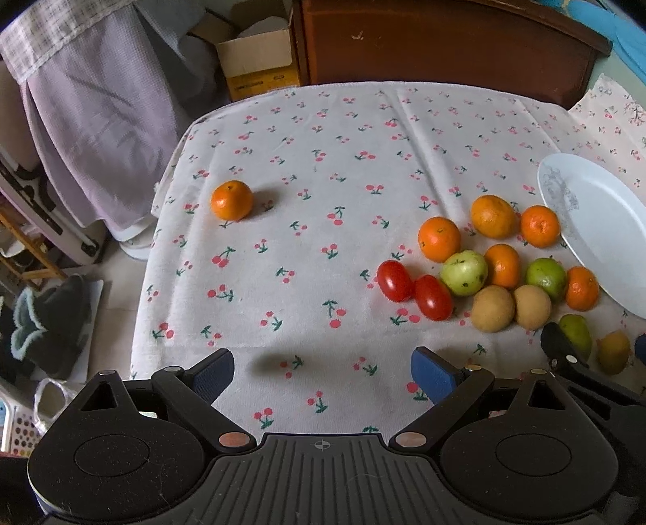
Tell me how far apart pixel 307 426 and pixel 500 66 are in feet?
1.561

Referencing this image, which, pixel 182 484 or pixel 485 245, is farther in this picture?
pixel 485 245

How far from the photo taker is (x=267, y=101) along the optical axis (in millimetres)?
320

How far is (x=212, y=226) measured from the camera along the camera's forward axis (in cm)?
22.5

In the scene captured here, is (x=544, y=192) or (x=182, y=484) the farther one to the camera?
(x=544, y=192)

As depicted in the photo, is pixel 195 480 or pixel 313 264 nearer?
pixel 195 480

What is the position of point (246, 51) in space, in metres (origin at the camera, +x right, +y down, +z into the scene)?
(-0.127, -0.377, 0.382)

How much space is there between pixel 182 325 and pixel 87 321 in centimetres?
60.1

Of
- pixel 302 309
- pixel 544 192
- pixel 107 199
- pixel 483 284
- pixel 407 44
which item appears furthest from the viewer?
pixel 107 199

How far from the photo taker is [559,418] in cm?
5.5

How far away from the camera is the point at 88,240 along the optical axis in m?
0.611

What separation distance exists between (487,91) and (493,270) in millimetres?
327

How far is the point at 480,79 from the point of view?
313 mm

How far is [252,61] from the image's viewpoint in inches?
15.75

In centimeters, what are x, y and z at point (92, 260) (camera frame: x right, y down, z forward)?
(-62.9, -5.2, 64.4)

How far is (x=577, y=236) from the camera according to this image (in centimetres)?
18.7

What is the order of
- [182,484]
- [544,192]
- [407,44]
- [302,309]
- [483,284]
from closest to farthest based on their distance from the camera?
[182,484] < [483,284] < [302,309] < [544,192] < [407,44]

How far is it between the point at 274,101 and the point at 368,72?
0.130 m

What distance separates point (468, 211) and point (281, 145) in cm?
18.5

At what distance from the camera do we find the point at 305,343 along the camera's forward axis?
0.173 metres

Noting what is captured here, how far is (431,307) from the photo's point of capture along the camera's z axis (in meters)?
0.166

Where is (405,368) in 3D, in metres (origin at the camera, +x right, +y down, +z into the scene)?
(0.046, 0.050, 0.161)

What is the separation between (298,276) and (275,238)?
1.49 inches
